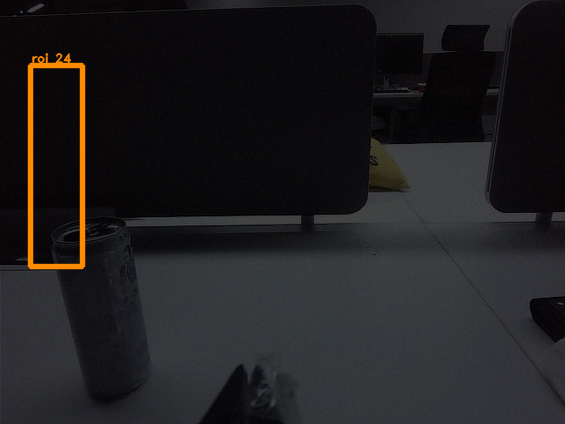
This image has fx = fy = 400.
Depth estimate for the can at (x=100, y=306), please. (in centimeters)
30.3cm
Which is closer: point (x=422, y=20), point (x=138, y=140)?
Point (x=138, y=140)
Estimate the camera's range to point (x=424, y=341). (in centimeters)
40.0cm
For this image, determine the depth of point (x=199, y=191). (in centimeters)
66.7cm
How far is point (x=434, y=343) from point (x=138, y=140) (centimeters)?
51.3cm
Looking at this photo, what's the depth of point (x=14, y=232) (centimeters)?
66.7cm
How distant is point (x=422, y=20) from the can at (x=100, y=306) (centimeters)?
365.5cm
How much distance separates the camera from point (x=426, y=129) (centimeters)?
244.1cm
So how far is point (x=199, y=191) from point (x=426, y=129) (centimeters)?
208.3cm
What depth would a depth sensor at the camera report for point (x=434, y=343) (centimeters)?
39.9cm
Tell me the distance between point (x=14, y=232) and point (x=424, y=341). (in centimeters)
65.1cm
